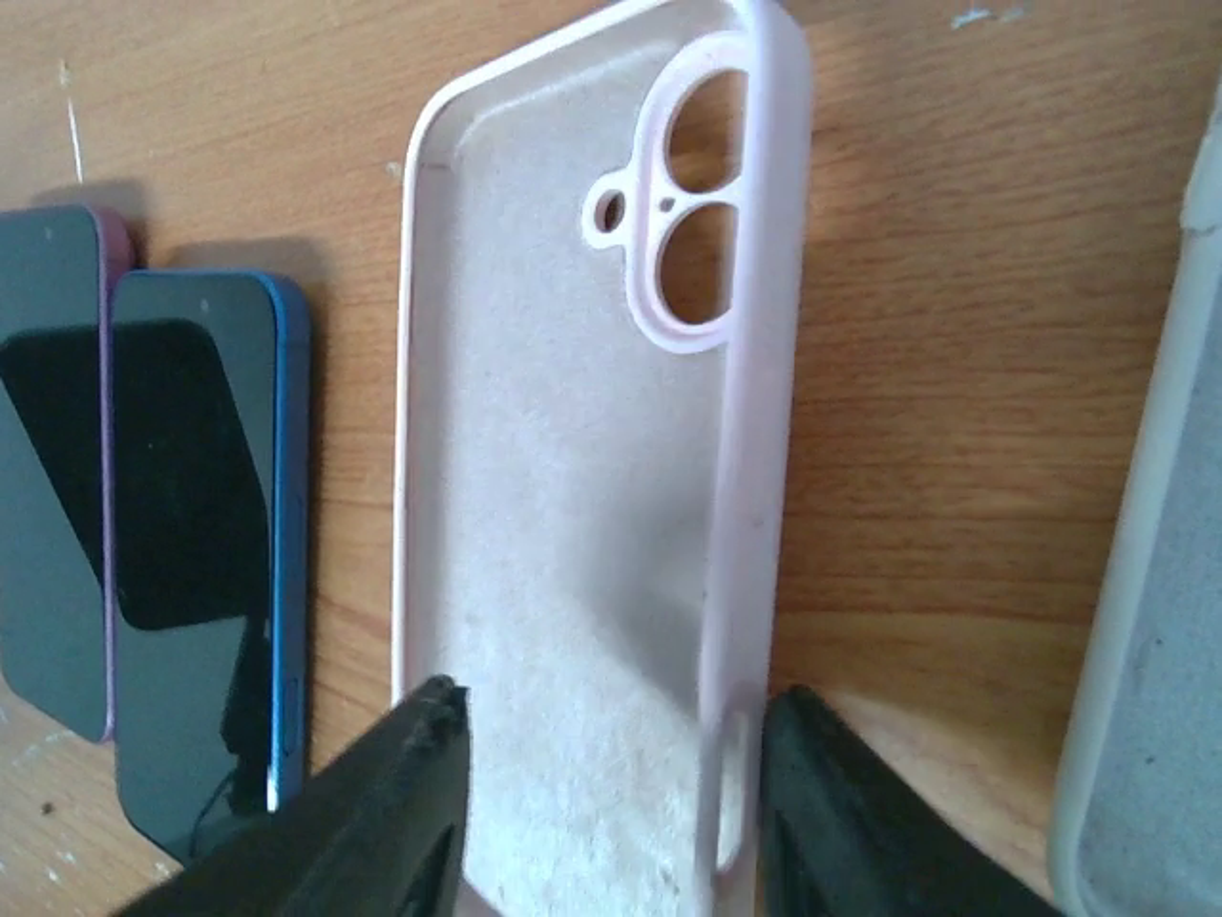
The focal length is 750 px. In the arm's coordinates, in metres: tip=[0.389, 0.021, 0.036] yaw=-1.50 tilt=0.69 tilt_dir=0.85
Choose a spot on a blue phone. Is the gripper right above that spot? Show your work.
Blue phone: at (210, 344)
Going straight down, the gripper lands at: (673, 678)
Offset right in the picture ≈ -0.111 m
Offset up in the picture ≈ 0.057 m
Picture right, in the arm's axes = (cos(yaw), sin(yaw)) = (cos(-1.50), sin(-1.50)) = (0.071, -0.997)
Picture up, in the arm's axes = (-sin(yaw), cos(yaw)) = (0.997, 0.071)
Move = offset right × picture right + offset up × picture up = -0.111 × (0.071, -0.997) + 0.057 × (0.997, 0.071) = (0.049, 0.115) m
Target = tip + move = (0.389, 0.021) + (0.049, 0.115) = (0.438, 0.136) m
Distance to move = √(0.049² + 0.115²) = 0.125 m
Lined up (within 0.02 m)? 0.125 ≥ 0.02, so no
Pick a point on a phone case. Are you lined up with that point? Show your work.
Phone case: at (592, 440)
Going straight down, the gripper lands at: (673, 678)
Offset right in the picture ≈ -0.016 m
Offset up in the picture ≈ 0.034 m
Picture right, in the arm's axes = (cos(yaw), sin(yaw)) = (cos(-1.50), sin(-1.50)) = (0.071, -0.997)
Picture up, in the arm's axes = (-sin(yaw), cos(yaw)) = (0.997, 0.071)
Move = offset right × picture right + offset up × picture up = -0.016 × (0.071, -0.997) + 0.034 × (0.997, 0.071) = (0.033, 0.018) m
Target = tip + move = (0.389, 0.021) + (0.033, 0.018) = (0.422, 0.039) m
Distance to move = √(0.033² + 0.018²) = 0.038 m
Lined up (within 0.02 m)? 0.038 ≥ 0.02, so no
